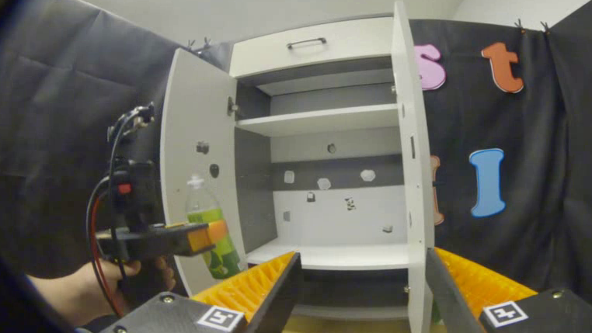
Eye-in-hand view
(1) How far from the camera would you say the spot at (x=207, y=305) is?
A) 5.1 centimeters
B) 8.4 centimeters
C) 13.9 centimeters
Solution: B
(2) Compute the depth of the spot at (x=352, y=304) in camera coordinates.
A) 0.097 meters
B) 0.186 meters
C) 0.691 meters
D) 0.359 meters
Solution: C
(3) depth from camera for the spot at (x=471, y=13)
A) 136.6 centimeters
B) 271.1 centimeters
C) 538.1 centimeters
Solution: A
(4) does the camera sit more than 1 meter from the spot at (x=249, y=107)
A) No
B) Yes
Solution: A
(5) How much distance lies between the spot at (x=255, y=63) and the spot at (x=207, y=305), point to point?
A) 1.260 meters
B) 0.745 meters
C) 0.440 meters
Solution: B
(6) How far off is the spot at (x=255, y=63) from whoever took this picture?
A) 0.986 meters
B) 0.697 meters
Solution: B
